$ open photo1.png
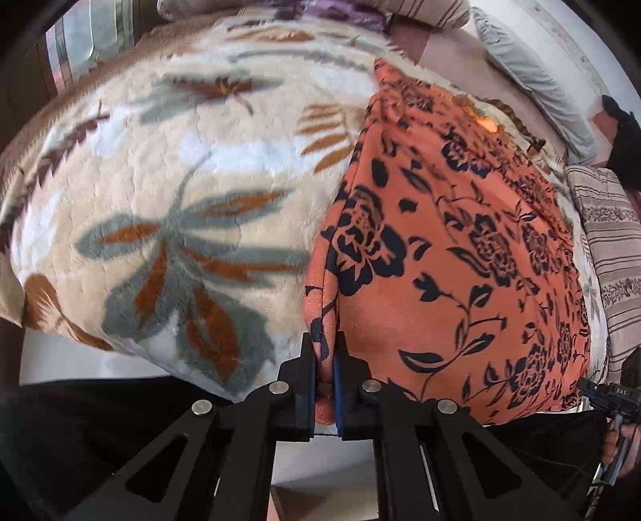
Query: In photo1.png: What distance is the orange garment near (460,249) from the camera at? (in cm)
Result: about 16.4 centimetres
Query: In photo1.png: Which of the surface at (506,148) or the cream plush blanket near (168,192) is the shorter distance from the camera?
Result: the cream plush blanket near (168,192)
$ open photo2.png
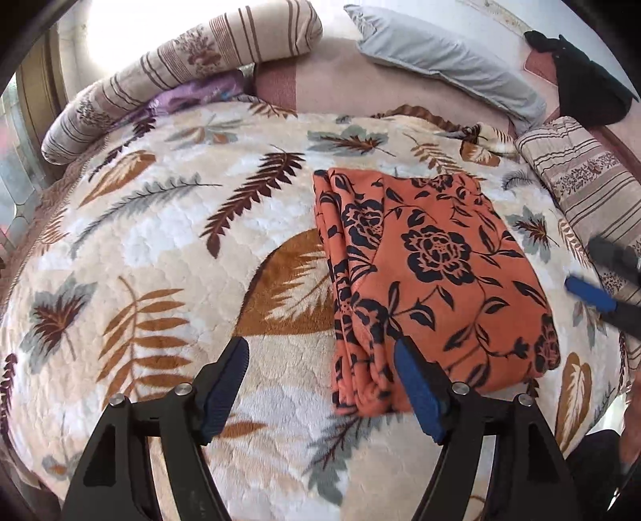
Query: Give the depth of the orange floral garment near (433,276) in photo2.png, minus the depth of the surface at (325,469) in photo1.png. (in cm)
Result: -27.0 centimetres
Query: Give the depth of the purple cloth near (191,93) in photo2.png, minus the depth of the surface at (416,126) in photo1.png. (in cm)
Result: 14.9 centimetres
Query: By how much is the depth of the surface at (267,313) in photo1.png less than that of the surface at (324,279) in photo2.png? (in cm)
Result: 9.8 centimetres
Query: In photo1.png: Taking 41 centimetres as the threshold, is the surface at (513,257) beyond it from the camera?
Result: no
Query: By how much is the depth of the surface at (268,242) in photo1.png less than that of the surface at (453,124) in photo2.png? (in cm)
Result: 30.8 centimetres
